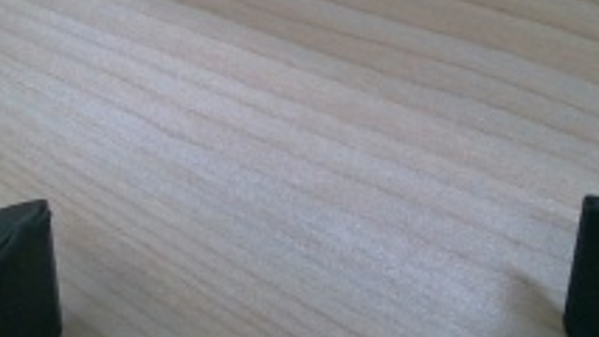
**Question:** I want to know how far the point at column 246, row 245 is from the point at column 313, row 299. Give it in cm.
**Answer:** 1.5

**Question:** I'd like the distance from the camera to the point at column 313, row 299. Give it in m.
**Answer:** 0.104

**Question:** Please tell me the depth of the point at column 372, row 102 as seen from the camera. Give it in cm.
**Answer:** 12.5

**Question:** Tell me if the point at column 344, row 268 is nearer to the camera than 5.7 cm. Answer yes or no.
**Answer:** no

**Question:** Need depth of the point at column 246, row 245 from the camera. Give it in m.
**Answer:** 0.108

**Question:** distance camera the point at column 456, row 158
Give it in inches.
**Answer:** 4.7

